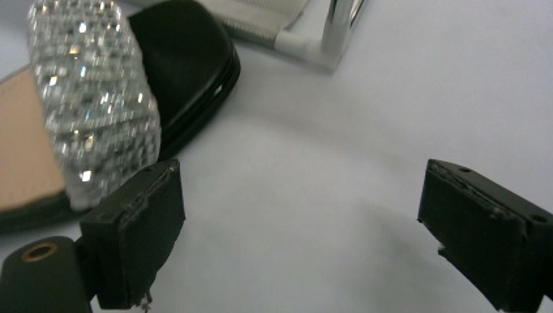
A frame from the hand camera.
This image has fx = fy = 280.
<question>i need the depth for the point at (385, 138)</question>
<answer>0.138 m</answer>
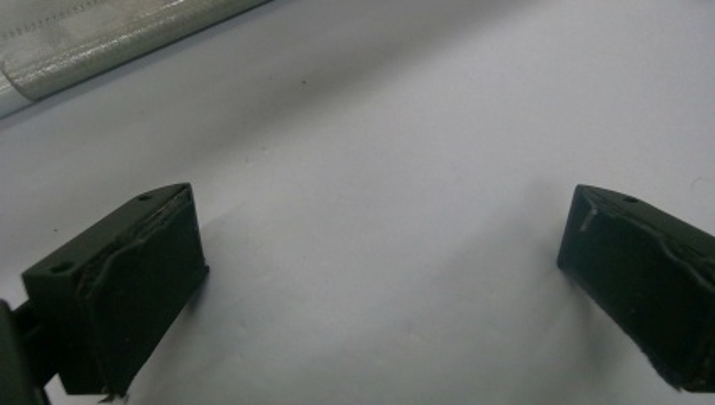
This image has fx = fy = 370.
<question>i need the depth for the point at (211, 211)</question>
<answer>0.101 m</answer>
